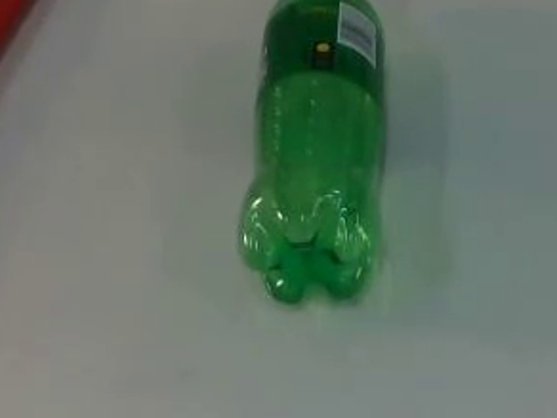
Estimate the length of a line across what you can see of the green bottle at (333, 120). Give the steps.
True span ≈ 5.9 cm
Edges: (256, 116), (384, 123)
Apparent span = √((384 − 256)² + (123 − 116)²) = 128 px
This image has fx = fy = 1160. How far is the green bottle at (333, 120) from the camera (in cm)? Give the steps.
Distance = focal length × true span / apparent span = 1160 × 5.9 / 128 = 53.5 cm
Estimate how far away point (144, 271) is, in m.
0.538
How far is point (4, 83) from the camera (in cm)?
63.2
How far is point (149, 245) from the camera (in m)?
0.549
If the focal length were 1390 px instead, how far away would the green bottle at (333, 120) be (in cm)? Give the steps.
Distance = focal length × true span / apparent span = 1390 × 5.9 / 128 = 64.1 cm
